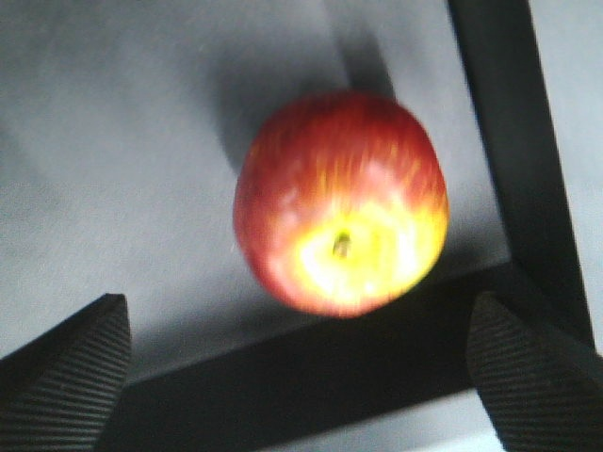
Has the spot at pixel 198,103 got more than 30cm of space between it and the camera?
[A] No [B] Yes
A

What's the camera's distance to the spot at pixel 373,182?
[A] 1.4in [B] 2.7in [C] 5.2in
C

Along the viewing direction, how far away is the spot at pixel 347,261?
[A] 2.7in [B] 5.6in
B

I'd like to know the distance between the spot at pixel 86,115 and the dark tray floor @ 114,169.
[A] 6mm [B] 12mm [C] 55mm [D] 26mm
D

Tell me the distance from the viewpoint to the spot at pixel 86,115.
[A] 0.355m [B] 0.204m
B

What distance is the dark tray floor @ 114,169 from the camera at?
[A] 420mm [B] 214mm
B

